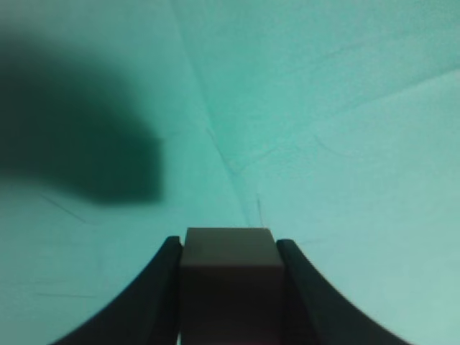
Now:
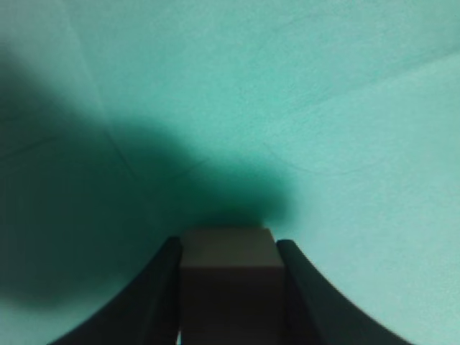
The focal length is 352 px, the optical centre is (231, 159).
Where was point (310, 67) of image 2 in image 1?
[349, 83]
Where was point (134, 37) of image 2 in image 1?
[230, 61]
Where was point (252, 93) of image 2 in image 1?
[309, 101]
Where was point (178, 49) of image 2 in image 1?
[259, 70]
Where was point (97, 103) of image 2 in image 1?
[202, 108]
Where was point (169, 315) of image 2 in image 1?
on the gripper
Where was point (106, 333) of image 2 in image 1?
on the gripper
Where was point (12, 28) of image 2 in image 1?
[145, 54]
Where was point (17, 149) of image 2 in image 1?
[146, 141]
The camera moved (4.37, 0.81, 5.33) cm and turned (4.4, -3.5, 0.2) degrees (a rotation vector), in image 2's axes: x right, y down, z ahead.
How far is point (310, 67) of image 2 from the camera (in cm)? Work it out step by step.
Match in image 1: (349, 83)
Lens distortion: small
Corrected for the turn = (349, 83) rotated by (-4.4, 3.5, -0.2) degrees = (371, 109)
Parallax in x = 371 - 310 = 61 px
Pixels from centre = 371 - 231 = 140 px
Depth = (focal length · move right - pixels from centre · move ahead) / parallax = (352 · 4.37 - 140 · 5.33) / 61 = (1538.24 - 746.2) / 61 = 792.04 / 61 = 13.0 cm
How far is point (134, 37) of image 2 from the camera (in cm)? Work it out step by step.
Match in image 1: (230, 61)
Lens distortion: small
Corrected for the turn = (230, 61) rotated by (-4.4, 3.5, -0.2) degrees = (251, 89)
Parallax in x = 251 - 134 = 117 px
Pixels from centre = 251 - 231 = 20 px
Depth = (focal length · move right - pixels from centre · move ahead) / parallax = (352 · 4.37 - 20 · 5.33) / 117 = (1538.24 - 106.6) / 117 = 1431.64 / 117 = 12.2 cm
